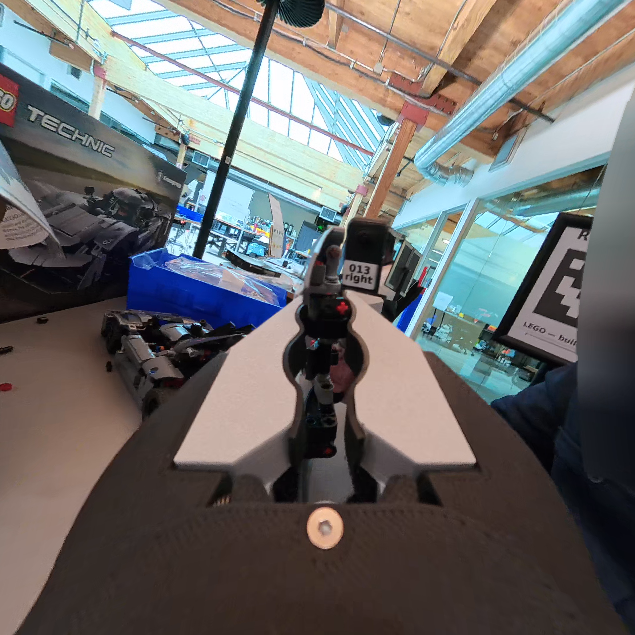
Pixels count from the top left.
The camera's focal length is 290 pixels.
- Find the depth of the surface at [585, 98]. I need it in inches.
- ~103.6 inches
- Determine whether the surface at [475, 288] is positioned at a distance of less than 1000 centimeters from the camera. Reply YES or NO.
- YES
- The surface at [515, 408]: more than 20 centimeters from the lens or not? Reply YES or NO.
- YES
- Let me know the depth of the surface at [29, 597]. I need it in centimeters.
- ~15.1 centimeters
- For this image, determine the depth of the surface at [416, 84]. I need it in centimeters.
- ~369.0 centimeters
